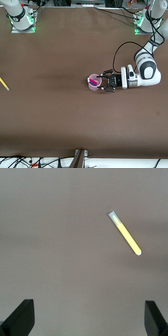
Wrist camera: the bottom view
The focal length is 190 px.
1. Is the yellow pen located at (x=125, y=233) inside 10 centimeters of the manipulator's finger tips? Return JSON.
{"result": false}
